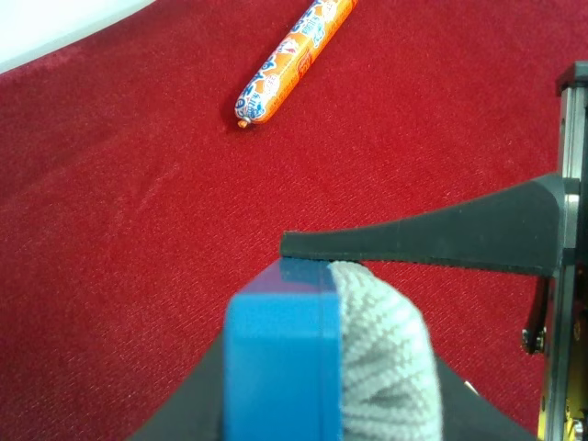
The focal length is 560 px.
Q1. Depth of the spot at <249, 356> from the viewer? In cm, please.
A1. 7.2

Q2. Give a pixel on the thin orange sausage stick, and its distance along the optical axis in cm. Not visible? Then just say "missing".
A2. <294, 60>, 42.1 centimeters

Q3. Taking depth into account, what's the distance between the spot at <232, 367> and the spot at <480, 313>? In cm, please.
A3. 38.0

